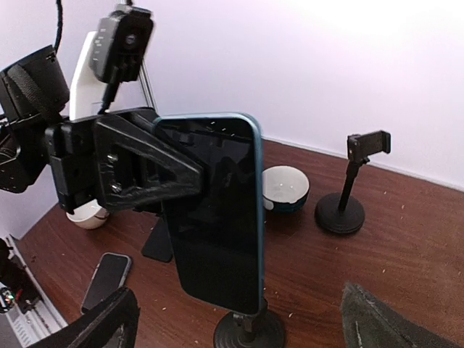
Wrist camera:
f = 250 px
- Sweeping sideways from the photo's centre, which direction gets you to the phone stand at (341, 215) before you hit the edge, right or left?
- right
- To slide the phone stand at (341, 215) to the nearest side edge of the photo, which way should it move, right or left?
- right
